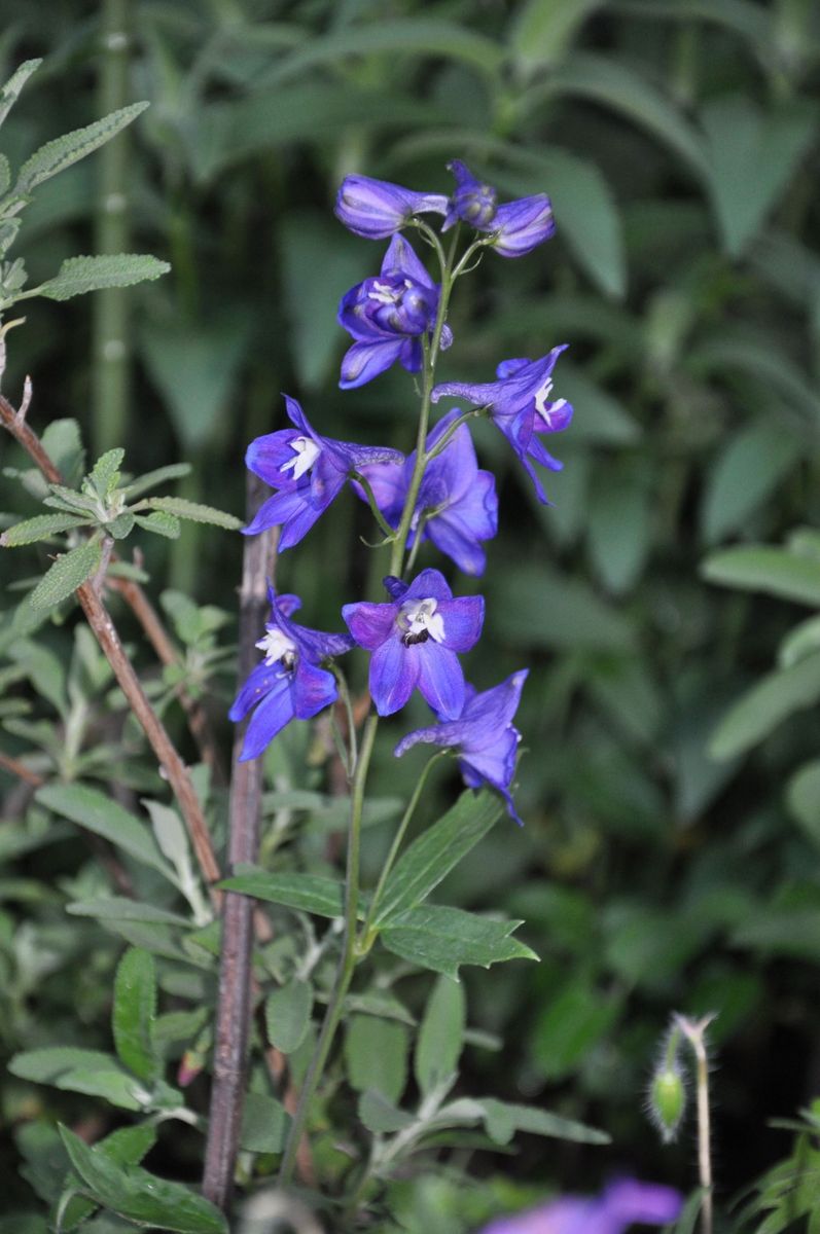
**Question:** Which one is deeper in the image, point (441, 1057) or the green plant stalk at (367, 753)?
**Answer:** Point (441, 1057) is farther.

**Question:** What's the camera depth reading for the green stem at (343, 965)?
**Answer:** 0.683 meters from the camera.

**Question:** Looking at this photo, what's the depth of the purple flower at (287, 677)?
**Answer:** It's 0.681 meters away.

